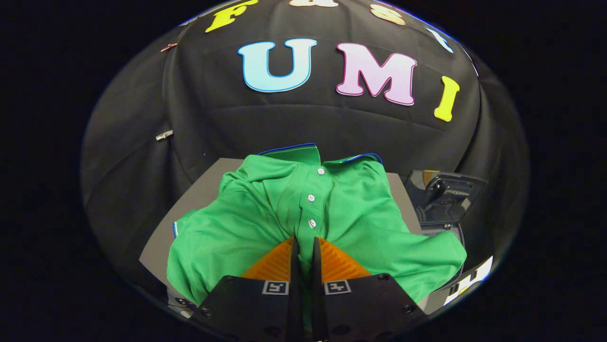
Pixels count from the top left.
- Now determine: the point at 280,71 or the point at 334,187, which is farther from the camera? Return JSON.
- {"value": "point at 280,71"}
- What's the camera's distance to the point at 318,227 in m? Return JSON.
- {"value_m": 0.150}
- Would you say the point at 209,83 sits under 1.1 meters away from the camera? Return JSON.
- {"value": true}
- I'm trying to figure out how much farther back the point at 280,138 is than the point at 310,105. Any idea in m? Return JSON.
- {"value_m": 0.125}
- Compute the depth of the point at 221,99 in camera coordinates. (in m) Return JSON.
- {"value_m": 0.601}
